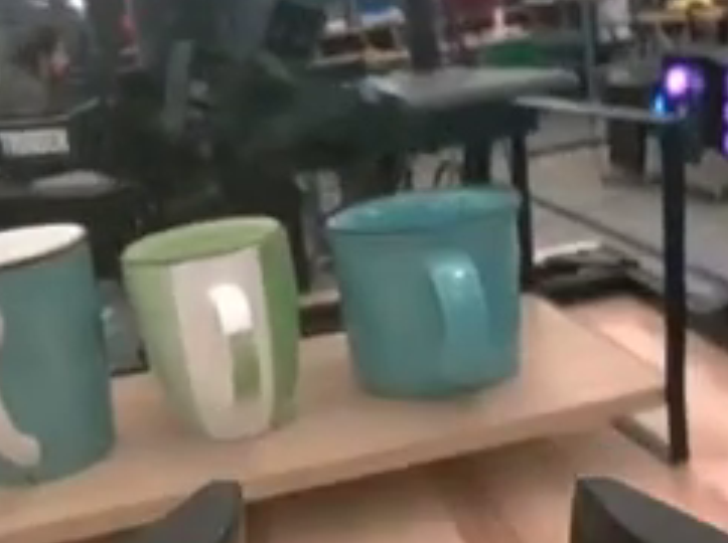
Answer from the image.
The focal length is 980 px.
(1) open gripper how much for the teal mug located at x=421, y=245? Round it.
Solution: about 10 cm
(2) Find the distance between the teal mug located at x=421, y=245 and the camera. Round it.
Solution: about 50 cm
